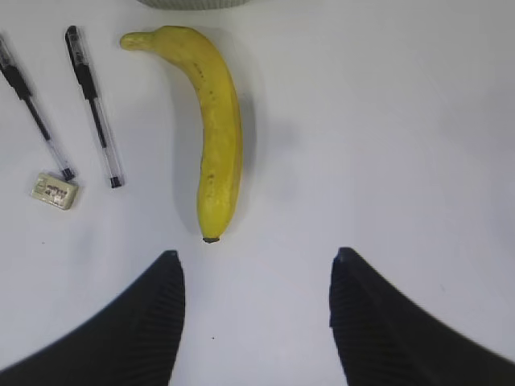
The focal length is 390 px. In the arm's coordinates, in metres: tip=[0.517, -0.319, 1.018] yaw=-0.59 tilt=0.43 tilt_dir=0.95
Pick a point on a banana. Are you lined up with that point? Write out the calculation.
Banana: at (219, 121)
Where the gripper would land: (246, 207)
Offset right in the picture ≈ -0.023 m
Offset up in the picture ≈ 0.072 m
Picture right, in the arm's axes = (cos(yaw), sin(yaw)) = (cos(-0.59), sin(-0.59)) = (0.831, -0.556)
Picture up, in the arm's axes = (-sin(yaw), cos(yaw)) = (0.556, 0.831)
Move = offset right · picture right + offset up · picture up = -0.023 · (0.831, -0.556) + 0.072 · (0.556, 0.831) = (0.021, 0.073) m
New position = tip + move = (0.517, -0.319) + (0.021, 0.073) = (0.538, -0.246) m
Distance to move = √(0.021² + 0.073²) = 0.076 m
Lined up (within 0.02 m)? 0.076 ≥ 0.02, so no
